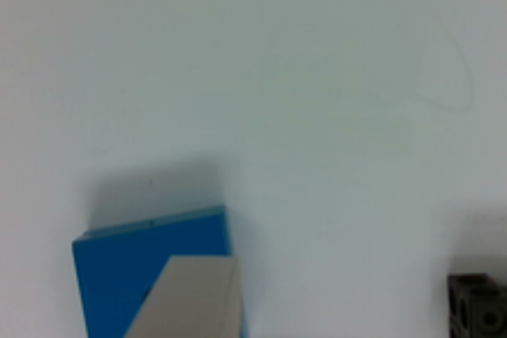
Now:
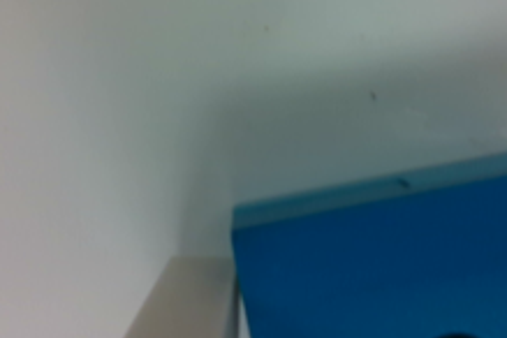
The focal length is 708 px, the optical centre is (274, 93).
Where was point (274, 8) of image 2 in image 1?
[256, 40]
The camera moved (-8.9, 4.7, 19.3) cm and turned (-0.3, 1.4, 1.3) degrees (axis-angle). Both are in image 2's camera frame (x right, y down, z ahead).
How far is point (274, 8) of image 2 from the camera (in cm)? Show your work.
In image 1: (256, 40)
Lens distortion: small
Without the rotation = (256, 40) rotated by (0.3, -1.4, -1.3) degrees = (237, 37)
Parallax in x = 237 − 274 = -37 px
Pixels from centre = 237 − 274 = -37 px
Depth = (focal length × move right − pixels from centre × move ahead) ÷ parallax = (708 × (-8.9) − (-37) × 19.3) ÷ (-37) = (-6301.2 − (-714.1)) ÷ (-37) = -5587.1 ÷ (-37) = 151.0 cm
